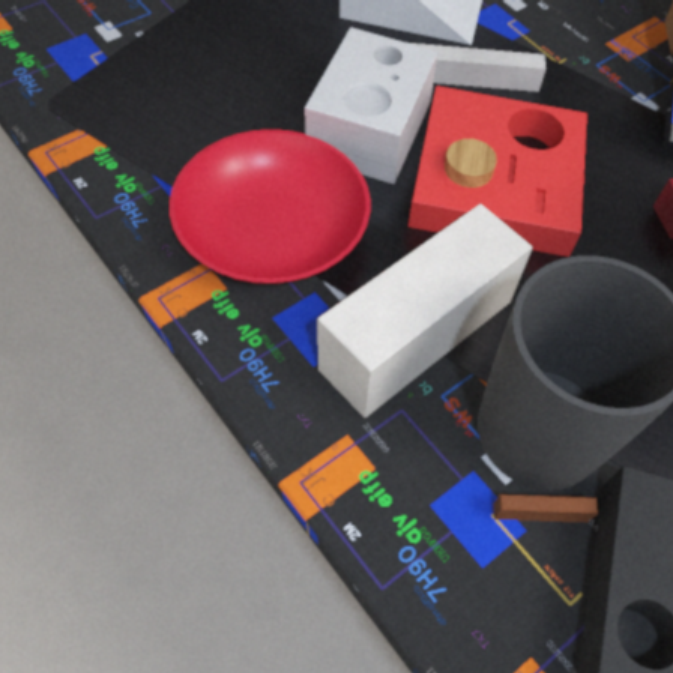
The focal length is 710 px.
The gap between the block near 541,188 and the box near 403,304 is 1 in.
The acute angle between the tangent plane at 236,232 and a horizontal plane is 0 deg.
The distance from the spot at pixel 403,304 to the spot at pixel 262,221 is 6 in.
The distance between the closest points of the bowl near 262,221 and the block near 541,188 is 1 in.
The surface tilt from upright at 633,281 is 2 deg.
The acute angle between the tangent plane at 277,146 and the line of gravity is 38 deg.
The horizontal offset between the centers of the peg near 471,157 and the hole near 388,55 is 4 in.
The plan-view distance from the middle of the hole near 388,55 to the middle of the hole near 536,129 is 5 in.
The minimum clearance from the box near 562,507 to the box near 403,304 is 3 in.
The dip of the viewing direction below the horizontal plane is 59 deg.
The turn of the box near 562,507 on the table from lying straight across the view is 3 deg.
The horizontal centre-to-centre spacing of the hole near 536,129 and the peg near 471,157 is 3 in.
